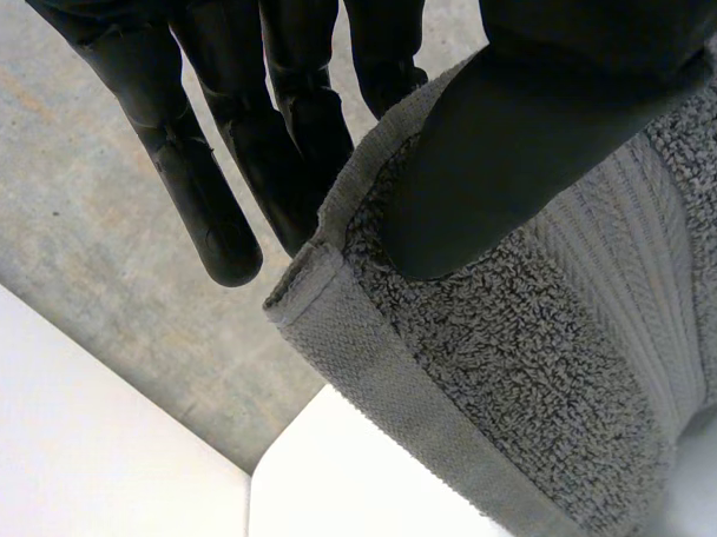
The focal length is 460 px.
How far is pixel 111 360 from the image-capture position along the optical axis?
2.274ft

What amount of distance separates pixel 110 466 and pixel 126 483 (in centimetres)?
2.6

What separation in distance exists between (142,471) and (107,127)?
1.543 ft

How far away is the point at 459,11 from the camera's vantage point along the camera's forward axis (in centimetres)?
75.2

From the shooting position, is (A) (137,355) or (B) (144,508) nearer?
(B) (144,508)

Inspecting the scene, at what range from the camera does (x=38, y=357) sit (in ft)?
1.896

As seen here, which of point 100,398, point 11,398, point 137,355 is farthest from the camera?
point 137,355

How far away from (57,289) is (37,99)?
0.875 feet

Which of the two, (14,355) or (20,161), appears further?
(20,161)

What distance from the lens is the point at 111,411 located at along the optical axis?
59.9 cm

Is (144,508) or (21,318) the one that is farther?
(21,318)

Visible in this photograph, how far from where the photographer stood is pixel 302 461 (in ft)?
2.065

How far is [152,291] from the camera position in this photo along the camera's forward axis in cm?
69.7

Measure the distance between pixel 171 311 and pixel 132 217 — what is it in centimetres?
15.1

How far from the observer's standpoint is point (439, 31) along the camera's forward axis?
74.9 cm

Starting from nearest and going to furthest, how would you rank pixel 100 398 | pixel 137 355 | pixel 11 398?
pixel 11 398
pixel 100 398
pixel 137 355

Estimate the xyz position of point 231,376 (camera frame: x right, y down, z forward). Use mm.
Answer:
(-200, 170, 732)

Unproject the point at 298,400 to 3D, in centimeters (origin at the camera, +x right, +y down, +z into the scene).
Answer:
(-9.7, 21.7, 75.5)

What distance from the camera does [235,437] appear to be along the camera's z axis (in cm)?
74.1

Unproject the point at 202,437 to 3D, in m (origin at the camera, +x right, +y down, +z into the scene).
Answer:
(-0.246, 0.267, 0.729)

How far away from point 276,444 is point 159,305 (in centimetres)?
28.2

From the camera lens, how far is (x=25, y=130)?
645mm

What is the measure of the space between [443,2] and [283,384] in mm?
672
